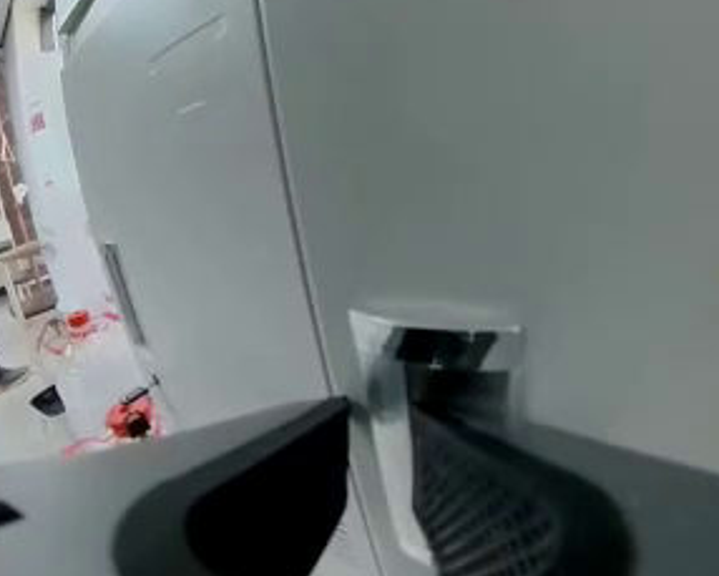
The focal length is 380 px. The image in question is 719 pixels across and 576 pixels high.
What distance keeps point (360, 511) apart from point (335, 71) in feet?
0.684

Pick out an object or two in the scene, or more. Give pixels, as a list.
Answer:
- chrome handle (441, 373)

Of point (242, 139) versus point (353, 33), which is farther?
point (242, 139)

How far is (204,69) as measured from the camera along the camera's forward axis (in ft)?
0.444

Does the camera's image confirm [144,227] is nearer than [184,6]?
No

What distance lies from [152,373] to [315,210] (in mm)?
275

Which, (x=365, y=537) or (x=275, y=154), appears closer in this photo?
(x=275, y=154)

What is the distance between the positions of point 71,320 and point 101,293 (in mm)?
252

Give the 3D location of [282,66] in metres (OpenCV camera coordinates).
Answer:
(-0.027, -0.072, 0.112)

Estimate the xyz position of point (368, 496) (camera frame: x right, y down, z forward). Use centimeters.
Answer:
(0.3, 10.4, 18.2)

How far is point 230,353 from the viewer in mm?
210

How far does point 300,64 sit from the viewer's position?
0.107 meters

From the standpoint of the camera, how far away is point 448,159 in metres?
0.089

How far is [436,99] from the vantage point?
0.277ft

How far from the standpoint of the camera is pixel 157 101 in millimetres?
166

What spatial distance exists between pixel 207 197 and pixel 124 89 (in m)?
0.098

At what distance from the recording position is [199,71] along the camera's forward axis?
13.8 centimetres

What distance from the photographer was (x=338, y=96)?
10.3cm
